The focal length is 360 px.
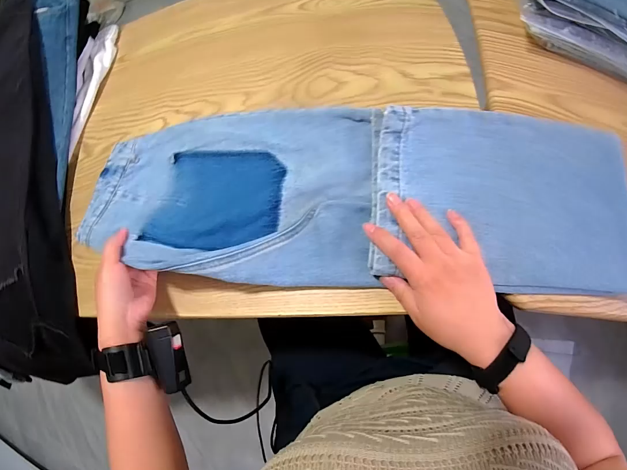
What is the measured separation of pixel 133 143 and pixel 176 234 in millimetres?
162

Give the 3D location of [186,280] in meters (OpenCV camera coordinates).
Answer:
(-0.148, 0.050, 0.396)

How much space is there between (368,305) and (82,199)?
1.468ft

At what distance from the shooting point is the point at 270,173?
39.5cm

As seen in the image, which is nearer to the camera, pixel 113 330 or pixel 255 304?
pixel 113 330

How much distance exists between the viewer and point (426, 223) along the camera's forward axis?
12.81 inches

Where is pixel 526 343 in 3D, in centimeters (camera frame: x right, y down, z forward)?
(19.0, 8.9, 26.3)

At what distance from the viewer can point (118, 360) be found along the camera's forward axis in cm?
29.5

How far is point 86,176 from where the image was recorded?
1.543 feet

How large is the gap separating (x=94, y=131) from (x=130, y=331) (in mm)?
371

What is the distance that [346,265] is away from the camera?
0.350m

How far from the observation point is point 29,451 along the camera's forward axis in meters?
1.126

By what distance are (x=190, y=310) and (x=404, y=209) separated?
25.9 cm

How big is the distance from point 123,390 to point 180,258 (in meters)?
0.145

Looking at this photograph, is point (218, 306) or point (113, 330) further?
point (218, 306)

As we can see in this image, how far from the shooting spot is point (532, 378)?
0.809 ft

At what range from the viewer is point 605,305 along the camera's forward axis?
291 mm

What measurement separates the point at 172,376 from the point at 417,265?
25.5 centimetres

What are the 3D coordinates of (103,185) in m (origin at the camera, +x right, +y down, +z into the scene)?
(-0.262, -0.072, 0.392)

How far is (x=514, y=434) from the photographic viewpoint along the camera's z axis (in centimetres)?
18.9
